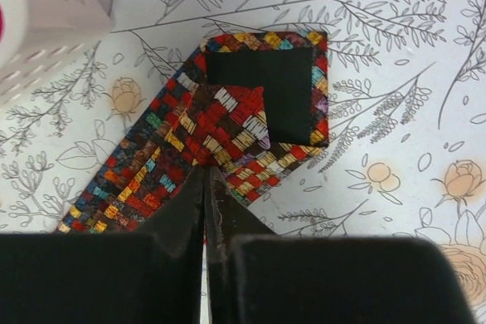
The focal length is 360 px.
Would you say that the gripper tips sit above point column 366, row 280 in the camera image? Yes.
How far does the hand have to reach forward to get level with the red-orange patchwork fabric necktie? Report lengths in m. Roughly 0.016 metres.
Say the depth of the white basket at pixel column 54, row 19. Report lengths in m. Roughly 0.124 metres.
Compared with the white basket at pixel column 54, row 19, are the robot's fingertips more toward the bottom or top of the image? Bottom.
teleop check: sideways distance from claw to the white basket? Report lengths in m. 0.053 metres to the left.
